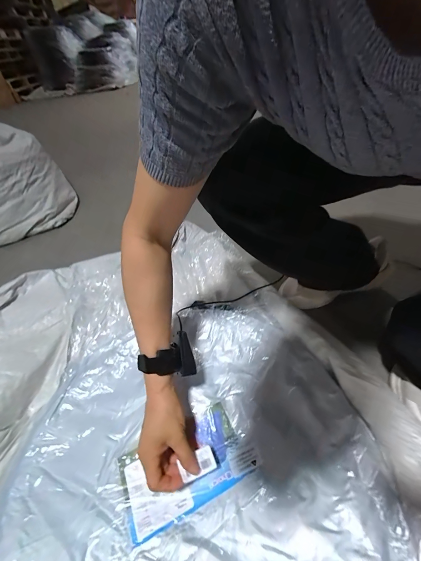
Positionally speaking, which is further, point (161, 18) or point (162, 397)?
point (162, 397)

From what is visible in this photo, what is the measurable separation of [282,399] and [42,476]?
38.5 cm

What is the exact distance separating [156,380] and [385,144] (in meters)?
0.355

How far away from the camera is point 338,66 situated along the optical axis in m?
0.166

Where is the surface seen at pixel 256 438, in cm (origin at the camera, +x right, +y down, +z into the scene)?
(7.2, 24.8, 39.7)

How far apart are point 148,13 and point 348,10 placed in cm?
12.8

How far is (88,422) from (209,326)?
27.3 cm

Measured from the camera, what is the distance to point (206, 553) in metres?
0.309

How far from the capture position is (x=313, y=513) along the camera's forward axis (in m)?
0.319

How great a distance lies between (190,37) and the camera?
0.169 m

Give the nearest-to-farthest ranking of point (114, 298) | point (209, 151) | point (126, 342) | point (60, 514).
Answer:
point (209, 151) → point (60, 514) → point (126, 342) → point (114, 298)

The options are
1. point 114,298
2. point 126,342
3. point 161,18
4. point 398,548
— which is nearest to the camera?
point 161,18

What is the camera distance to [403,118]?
0.571ft

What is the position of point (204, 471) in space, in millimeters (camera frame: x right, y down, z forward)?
(-8, 263, 348)

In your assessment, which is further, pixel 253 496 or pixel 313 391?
pixel 313 391

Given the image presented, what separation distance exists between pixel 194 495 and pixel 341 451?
0.713 ft

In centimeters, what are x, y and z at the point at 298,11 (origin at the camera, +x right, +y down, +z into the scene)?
(5.4, -16.5, 15.5)

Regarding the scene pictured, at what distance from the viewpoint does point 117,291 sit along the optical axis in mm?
635

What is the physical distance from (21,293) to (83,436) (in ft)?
1.292

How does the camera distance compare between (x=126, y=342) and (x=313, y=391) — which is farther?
(x=126, y=342)

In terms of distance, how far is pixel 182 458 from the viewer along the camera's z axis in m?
0.333

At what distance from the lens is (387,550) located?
11.46 inches

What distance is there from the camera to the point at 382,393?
38.2cm
